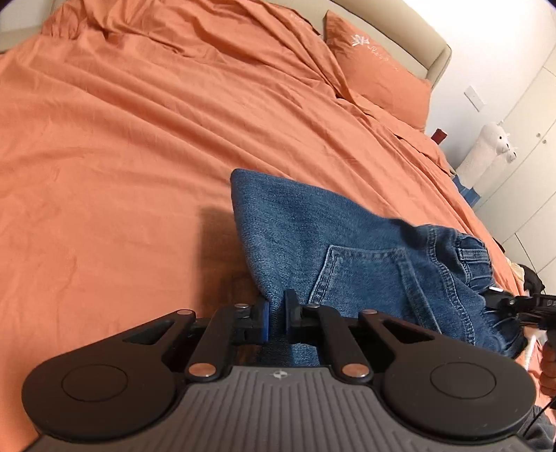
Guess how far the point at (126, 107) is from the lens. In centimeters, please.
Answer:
27.5 centimeters.
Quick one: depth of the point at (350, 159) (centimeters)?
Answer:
46.9 centimeters.
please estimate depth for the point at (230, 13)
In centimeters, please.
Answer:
54.3 centimeters.
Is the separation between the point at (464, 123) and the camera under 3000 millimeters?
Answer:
Yes.
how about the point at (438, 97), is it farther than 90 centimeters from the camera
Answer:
Yes.
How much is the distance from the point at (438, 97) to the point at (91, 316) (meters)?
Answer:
1.899 meters.
